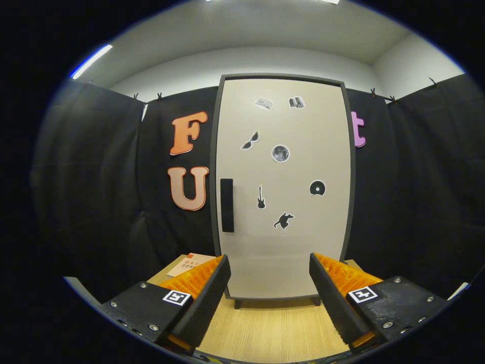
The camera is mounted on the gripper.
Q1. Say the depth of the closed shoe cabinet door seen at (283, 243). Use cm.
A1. 36.9 centimeters

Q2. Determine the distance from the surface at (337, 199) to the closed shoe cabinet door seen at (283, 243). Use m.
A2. 0.179 meters

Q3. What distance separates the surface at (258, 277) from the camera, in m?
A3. 0.382 meters

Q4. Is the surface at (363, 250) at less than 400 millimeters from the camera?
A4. nope

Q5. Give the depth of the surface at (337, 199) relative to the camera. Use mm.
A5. 349 millimeters

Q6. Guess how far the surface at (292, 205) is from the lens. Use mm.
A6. 363 millimeters

